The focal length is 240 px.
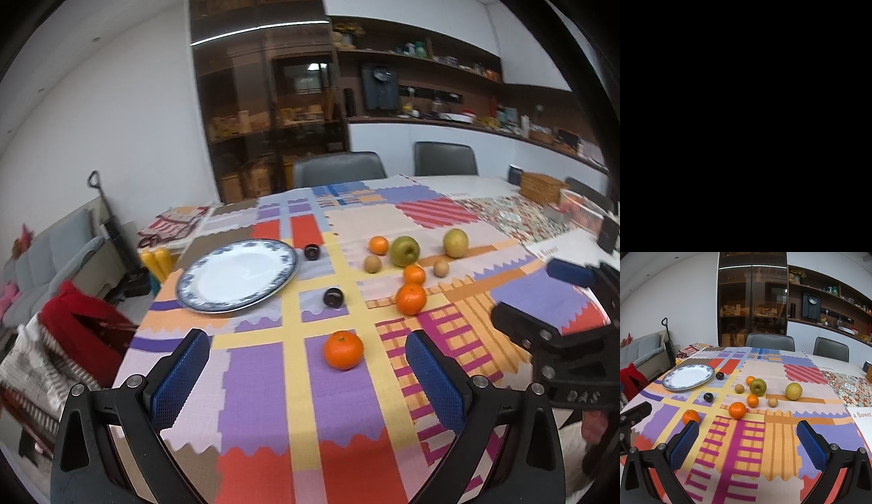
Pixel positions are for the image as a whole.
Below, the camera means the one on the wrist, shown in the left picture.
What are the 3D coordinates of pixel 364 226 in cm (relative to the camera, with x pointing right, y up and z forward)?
(12.4, 8.1, 50.5)

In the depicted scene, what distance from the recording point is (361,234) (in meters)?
0.476

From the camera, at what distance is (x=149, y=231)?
52.11 inches

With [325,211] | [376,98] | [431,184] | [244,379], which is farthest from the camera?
[376,98]

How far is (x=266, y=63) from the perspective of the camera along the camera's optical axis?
1007 mm

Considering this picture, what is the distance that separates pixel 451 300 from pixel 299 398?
237 mm

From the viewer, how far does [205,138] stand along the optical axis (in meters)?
1.182

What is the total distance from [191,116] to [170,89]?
30.5cm

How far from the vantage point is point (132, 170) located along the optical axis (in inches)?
56.43

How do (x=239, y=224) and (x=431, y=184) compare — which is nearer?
(x=239, y=224)

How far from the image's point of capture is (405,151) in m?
1.267

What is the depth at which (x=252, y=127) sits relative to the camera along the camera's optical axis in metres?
1.267

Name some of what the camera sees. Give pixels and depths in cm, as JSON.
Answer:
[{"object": "blue-rimmed white plate", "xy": [237, 274], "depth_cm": 40.2}]

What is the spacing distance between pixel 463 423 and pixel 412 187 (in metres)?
0.798

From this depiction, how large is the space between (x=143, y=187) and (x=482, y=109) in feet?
10.238

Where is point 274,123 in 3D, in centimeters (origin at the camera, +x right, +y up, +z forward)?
(-19.2, 81.7, 121.0)

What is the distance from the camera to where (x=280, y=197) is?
78.9 centimetres

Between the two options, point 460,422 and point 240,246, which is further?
point 240,246
